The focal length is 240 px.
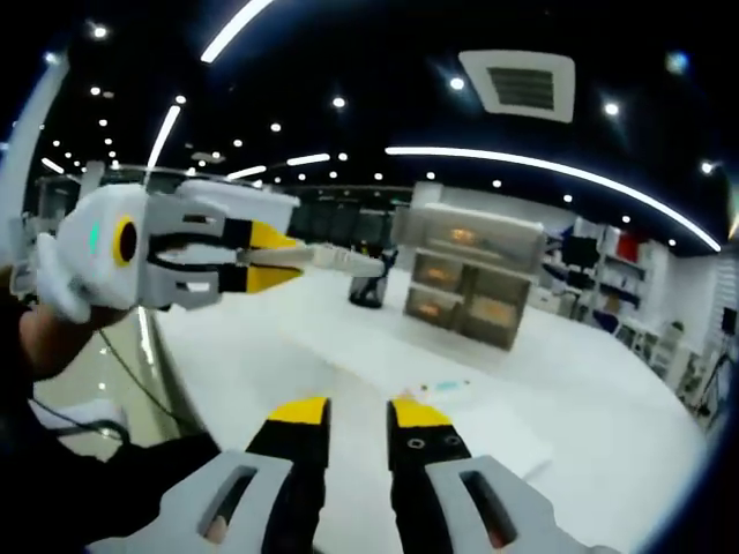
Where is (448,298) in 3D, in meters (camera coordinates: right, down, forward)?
(0.155, 0.024, 0.422)

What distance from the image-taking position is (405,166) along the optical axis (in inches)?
190.87

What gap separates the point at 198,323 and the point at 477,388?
1.189 ft

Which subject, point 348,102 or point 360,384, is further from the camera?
point 348,102

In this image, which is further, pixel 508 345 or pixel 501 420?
pixel 508 345

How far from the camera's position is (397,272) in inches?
44.54

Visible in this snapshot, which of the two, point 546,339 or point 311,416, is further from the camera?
point 546,339

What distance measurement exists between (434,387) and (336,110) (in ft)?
12.670

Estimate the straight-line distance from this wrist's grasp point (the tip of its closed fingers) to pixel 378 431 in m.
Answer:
0.079

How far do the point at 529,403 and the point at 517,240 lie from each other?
0.216 meters

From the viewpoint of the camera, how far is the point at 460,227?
32.2cm

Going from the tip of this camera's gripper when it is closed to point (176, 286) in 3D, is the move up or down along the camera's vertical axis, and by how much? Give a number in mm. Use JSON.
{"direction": "up", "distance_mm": 54}

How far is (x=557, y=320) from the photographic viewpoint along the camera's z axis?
0.721 m

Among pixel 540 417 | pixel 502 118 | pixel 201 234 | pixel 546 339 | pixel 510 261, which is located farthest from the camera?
pixel 502 118

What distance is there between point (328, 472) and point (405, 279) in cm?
89.9

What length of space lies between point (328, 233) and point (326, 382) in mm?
5835

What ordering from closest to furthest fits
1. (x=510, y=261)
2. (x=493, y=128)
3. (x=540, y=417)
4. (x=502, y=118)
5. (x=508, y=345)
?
(x=540, y=417) < (x=510, y=261) < (x=508, y=345) < (x=502, y=118) < (x=493, y=128)

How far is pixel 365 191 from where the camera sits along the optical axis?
18.077ft

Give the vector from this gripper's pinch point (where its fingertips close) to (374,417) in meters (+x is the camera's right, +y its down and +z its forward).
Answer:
(-0.001, 0.060, 0.064)

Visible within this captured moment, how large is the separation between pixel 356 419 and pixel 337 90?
3.491 meters

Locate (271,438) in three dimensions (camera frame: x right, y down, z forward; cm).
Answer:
(-2.9, 4.9, 6.3)

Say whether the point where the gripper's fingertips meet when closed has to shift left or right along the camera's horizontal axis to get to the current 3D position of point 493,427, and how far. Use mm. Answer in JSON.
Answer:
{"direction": "right", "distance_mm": 102}

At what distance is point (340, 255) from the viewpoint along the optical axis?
0.169m

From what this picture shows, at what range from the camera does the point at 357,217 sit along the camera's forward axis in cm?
564.6

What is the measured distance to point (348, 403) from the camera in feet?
0.674

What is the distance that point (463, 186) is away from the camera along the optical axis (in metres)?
4.750

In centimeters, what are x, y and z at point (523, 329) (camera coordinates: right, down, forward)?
(42.0, 11.6, 53.2)
